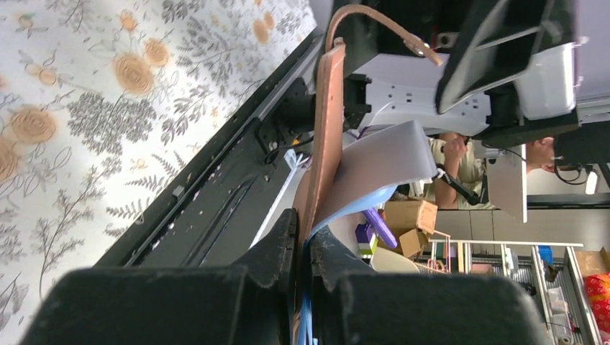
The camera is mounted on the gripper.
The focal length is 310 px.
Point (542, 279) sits 3.5 meters from the camera.
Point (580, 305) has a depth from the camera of 3.1 meters.
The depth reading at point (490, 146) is 0.5 meters.
